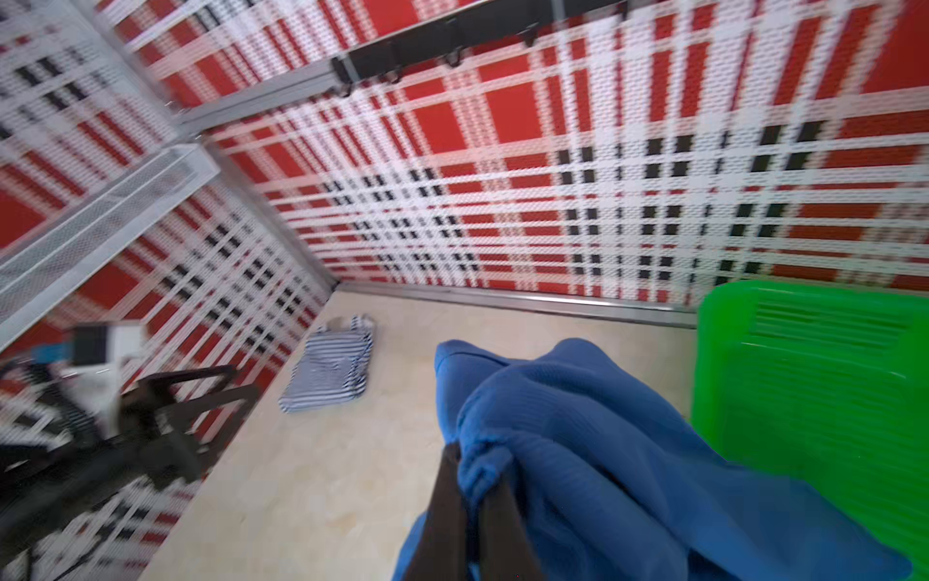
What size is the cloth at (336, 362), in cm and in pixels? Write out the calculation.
Real span ≈ 20.7 cm
Edges: (316, 407), (359, 316)
Span in the image = √((359 - 316)² + (407 - 316)²) = 101 px
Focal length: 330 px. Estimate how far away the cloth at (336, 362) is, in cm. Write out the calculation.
Distance from the camera = focal length × real span / span in the image = 330 × 20.7 / 101 = 67.6 cm
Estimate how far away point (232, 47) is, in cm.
48.6
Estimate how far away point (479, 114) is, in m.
0.444
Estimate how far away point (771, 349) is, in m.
0.456
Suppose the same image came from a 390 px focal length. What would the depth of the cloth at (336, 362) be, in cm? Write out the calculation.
Distance from the camera = focal length × real span / span in the image = 390 × 20.7 / 101 = 79.9 cm
